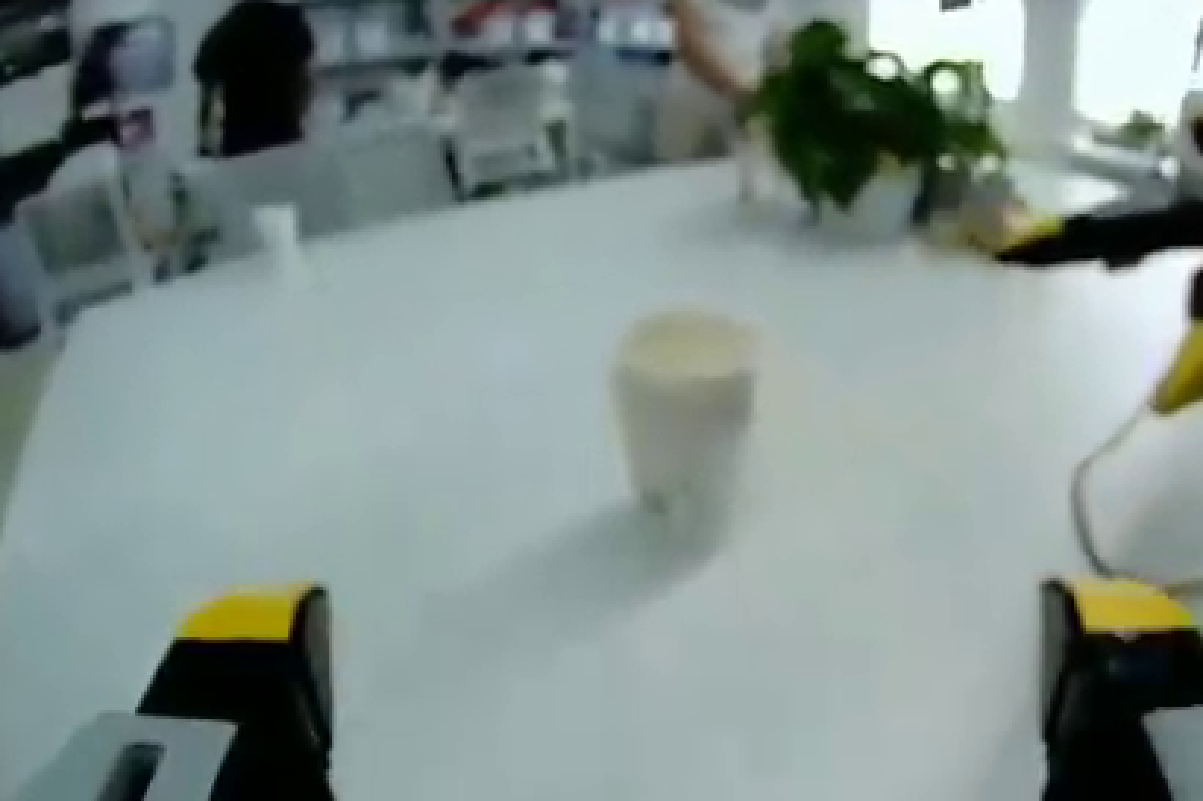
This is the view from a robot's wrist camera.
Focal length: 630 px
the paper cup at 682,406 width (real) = 6.5 centimetres.
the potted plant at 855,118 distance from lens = 77.3 centimetres.
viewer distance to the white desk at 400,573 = 29.8 centimetres.
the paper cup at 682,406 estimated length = 10.2 centimetres.
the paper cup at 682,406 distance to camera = 28.1 centimetres.
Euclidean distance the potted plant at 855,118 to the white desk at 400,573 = 73.8 centimetres.
